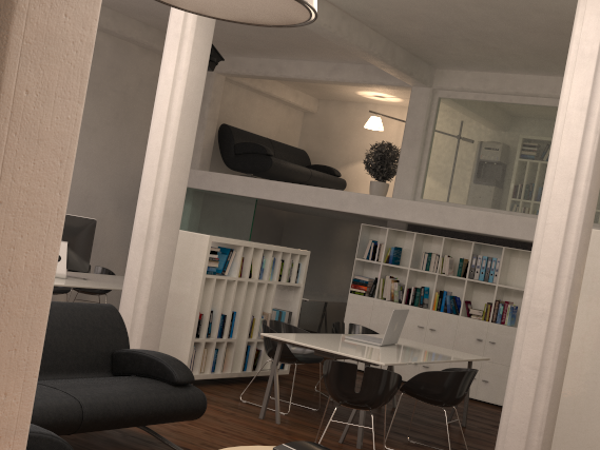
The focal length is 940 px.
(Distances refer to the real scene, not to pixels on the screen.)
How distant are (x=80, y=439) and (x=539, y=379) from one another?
13.4 feet

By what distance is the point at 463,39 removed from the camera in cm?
1371

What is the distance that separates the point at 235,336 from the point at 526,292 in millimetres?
4842

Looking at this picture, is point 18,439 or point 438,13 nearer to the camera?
point 18,439

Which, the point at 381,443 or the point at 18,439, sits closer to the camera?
the point at 18,439

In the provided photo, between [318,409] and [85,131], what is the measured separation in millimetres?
7561

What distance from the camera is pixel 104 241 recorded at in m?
17.3

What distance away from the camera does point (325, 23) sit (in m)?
13.0

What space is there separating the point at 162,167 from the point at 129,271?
1263 millimetres

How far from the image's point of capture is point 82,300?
17.0 meters

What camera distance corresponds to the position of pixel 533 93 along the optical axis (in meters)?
15.2

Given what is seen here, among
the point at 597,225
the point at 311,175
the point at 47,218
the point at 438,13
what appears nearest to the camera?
the point at 47,218

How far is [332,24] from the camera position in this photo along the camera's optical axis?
43.3 ft

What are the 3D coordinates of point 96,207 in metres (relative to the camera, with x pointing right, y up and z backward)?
(-3.67, 0.32, -17.00)

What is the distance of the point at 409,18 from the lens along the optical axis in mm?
13082

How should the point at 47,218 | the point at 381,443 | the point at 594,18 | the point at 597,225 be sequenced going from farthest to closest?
the point at 597,225 → the point at 381,443 → the point at 594,18 → the point at 47,218

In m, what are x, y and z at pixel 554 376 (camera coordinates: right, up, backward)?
(2.26, -1.35, -8.20)

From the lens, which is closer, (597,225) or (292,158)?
(597,225)

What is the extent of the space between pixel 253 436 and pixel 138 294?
7.77ft

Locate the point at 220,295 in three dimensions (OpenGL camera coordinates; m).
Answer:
(-1.00, -0.89, -11.81)

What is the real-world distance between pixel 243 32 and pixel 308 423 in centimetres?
782

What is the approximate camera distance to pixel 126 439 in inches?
330

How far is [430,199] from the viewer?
16.1m
